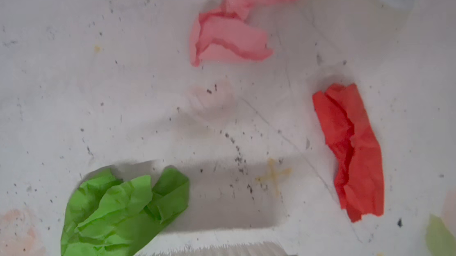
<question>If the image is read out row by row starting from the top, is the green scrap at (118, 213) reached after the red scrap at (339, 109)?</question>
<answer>yes</answer>
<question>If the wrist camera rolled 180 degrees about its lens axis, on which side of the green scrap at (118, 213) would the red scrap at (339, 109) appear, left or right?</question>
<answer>left</answer>
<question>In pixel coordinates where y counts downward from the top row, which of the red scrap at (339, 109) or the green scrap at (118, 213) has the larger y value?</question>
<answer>the green scrap</answer>
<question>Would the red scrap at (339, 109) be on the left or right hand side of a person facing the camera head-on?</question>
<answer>left</answer>
